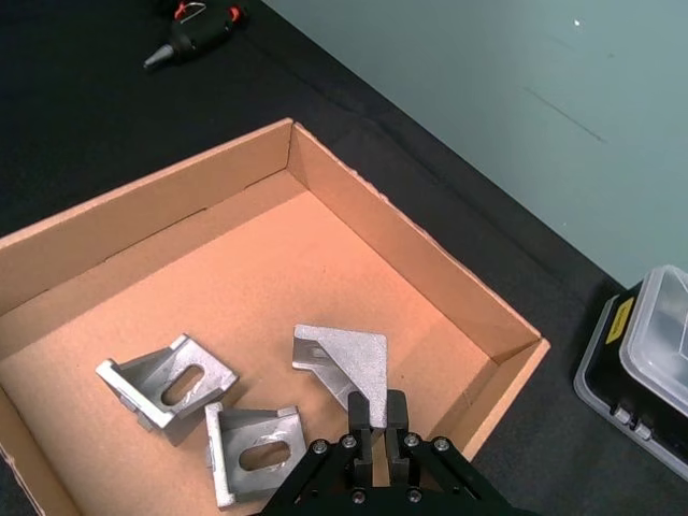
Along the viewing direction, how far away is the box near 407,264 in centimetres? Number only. 25.8
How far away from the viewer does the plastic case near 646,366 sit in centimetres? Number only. 21.1
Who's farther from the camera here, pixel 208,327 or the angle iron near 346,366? pixel 208,327
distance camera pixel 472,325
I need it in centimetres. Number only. 24.7
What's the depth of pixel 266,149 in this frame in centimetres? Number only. 26.6
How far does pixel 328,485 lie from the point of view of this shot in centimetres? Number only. 11.9
